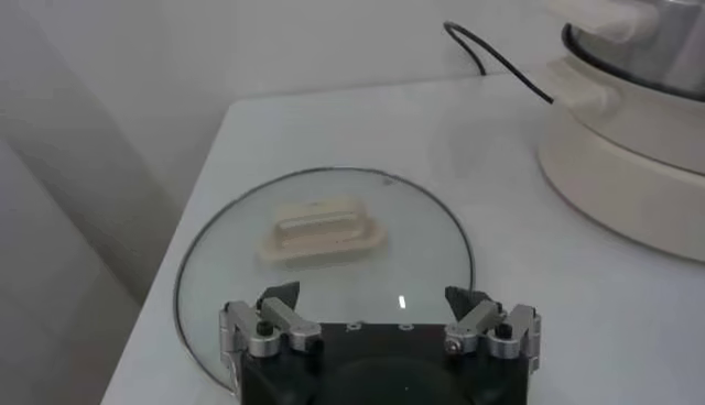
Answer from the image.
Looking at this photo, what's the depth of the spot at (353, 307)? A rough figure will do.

The depth is 31 centimeters.

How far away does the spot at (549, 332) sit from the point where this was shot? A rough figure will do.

About 29 centimeters from the camera.

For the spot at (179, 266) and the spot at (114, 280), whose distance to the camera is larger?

The more distant is the spot at (114, 280).

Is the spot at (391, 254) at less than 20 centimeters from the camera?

No.

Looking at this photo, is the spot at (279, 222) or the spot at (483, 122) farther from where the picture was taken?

The spot at (483, 122) is the more distant one.

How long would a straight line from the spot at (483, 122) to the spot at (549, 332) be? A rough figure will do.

About 33 centimeters, straight-line.

